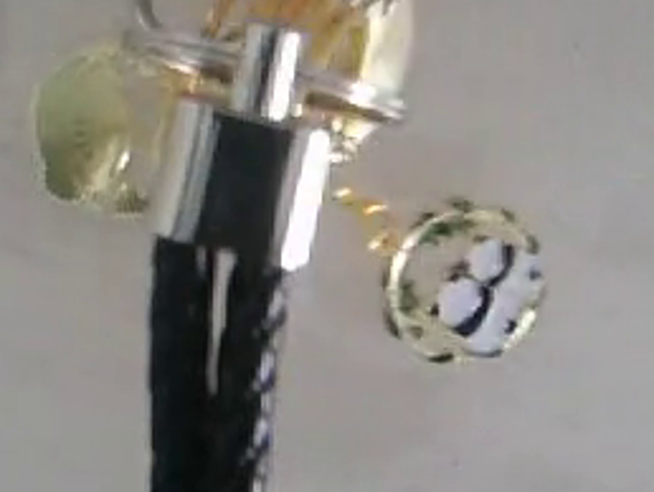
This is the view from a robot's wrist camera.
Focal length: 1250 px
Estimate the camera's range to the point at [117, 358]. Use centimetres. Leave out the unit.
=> 19.7
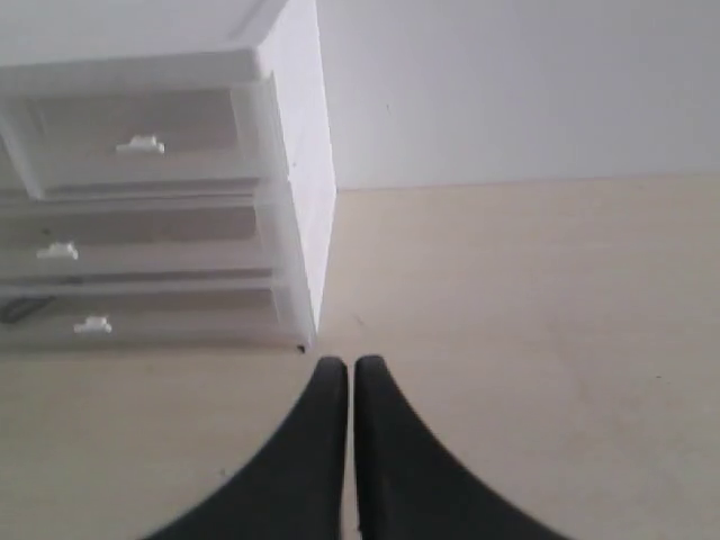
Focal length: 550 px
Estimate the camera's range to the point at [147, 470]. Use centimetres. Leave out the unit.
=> 38.5
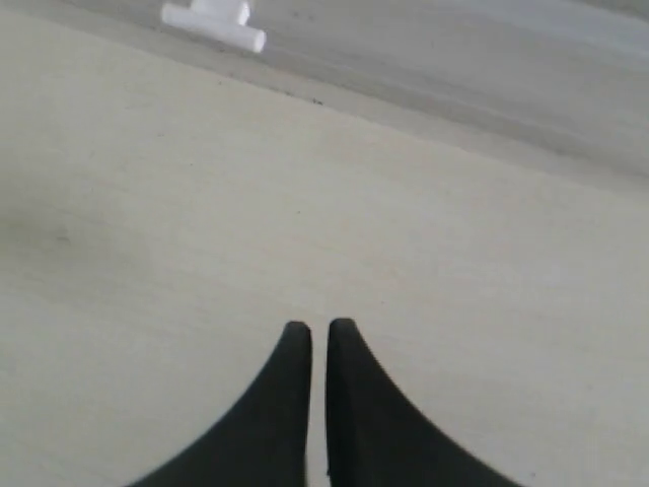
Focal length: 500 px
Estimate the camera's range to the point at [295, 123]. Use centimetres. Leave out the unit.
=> 17.4
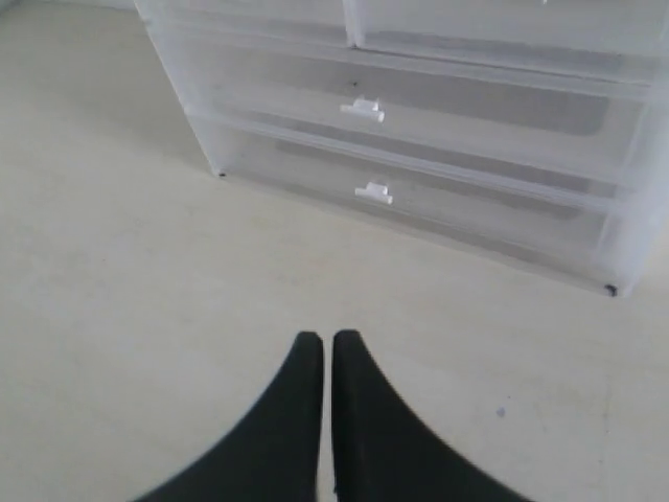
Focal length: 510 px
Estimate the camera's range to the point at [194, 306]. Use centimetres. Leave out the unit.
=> 39.7
